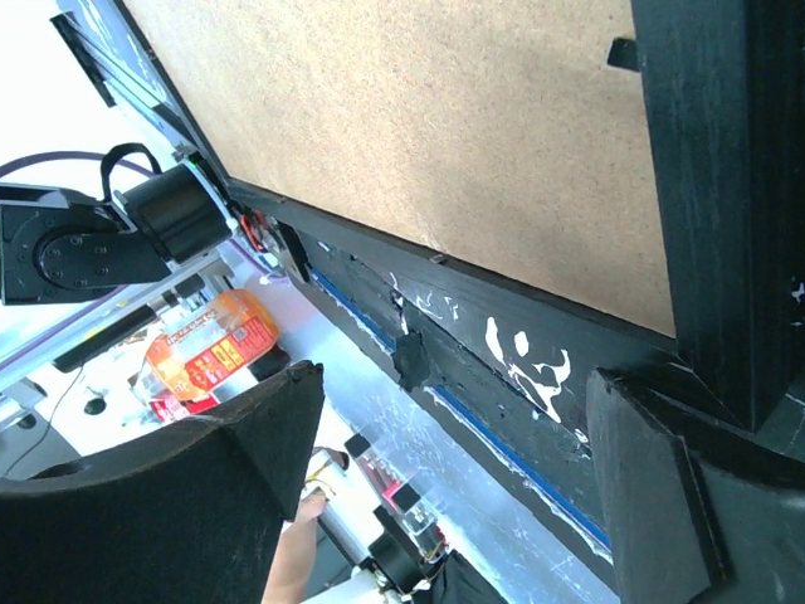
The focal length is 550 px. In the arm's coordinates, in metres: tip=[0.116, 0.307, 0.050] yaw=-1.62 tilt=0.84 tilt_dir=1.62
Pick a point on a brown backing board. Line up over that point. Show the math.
Brown backing board: at (439, 118)
Going straight down, the gripper lands at: (526, 311)
Error right in the picture ≈ -0.035 m
Error up in the picture ≈ 0.047 m
Picture right, in the arm's axes = (cos(yaw), sin(yaw)) = (cos(-1.62), sin(-1.62)) = (-0.049, -0.999)
Picture up, in the arm's axes = (-sin(yaw), cos(yaw)) = (0.999, -0.049)
Move = error right * picture right + error up * picture up = -0.035 * (-0.049, -0.999) + 0.047 * (0.999, -0.049) = (0.049, 0.033) m
New position = tip + move = (0.116, 0.307) + (0.049, 0.033) = (0.165, 0.340) m
Length of the move = sqrt(0.049^2 + 0.033^2) = 0.059 m
Lined up before the move (within 0.02 m)? 0.059 >= 0.02, so no
